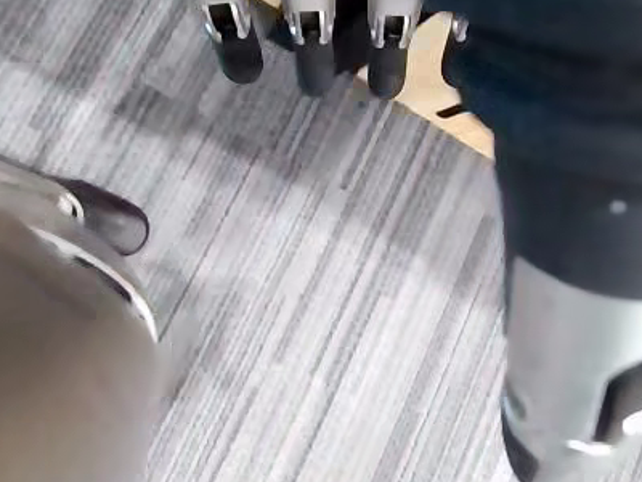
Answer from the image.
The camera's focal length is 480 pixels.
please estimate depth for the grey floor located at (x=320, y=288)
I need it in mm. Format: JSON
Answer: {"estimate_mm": 629}
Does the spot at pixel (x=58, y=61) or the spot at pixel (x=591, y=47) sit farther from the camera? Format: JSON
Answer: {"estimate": "spot at pixel (x=58, y=61)"}
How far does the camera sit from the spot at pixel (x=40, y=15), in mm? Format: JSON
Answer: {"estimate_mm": 545}
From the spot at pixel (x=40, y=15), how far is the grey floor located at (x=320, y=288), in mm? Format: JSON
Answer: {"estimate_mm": 440}
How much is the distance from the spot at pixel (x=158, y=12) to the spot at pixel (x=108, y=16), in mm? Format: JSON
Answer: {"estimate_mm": 53}
